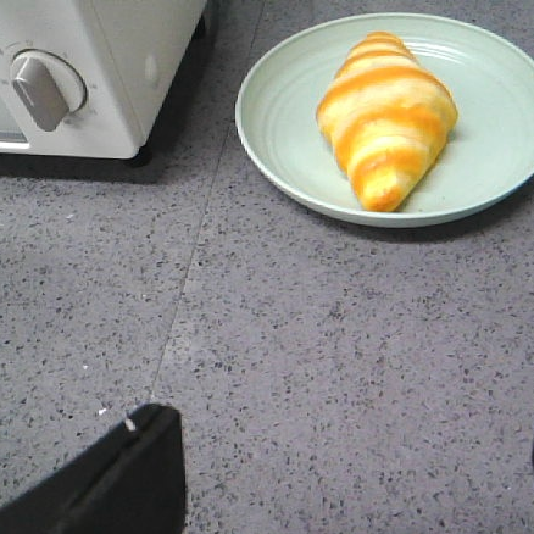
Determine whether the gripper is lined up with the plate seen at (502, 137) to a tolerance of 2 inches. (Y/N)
N

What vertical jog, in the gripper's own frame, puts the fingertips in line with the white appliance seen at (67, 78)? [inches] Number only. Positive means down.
-2.3

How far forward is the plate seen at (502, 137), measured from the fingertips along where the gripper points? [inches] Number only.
11.5

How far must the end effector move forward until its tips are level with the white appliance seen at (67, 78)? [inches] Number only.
8.5

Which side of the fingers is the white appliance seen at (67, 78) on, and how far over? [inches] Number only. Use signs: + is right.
-5.5

